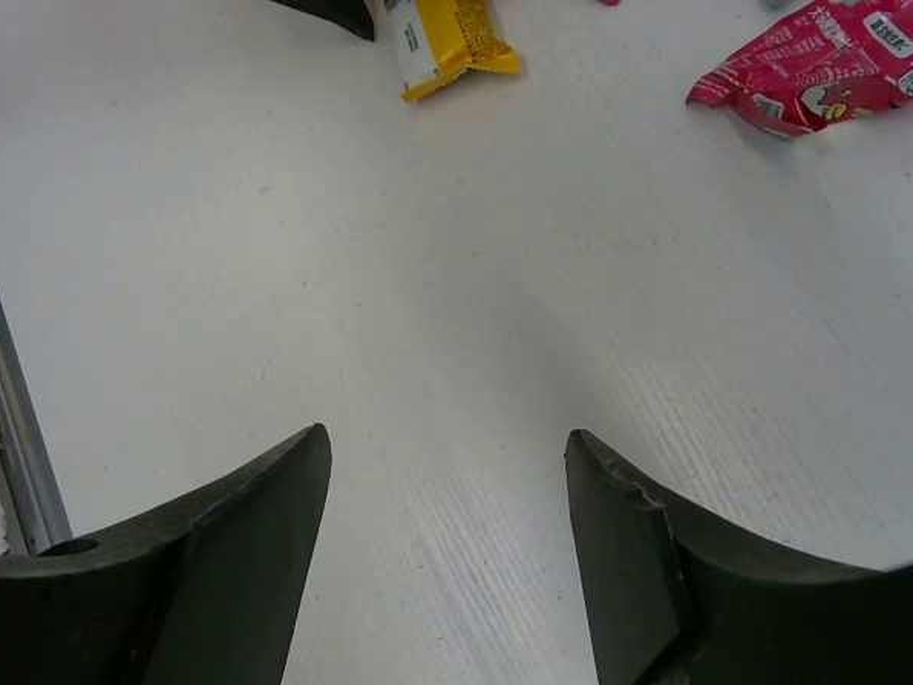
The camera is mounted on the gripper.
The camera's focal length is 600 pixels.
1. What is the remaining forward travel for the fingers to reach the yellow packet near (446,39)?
252 millimetres.
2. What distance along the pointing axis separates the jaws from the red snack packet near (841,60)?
181 millimetres.
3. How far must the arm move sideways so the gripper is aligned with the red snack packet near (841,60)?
Right: 161 millimetres.
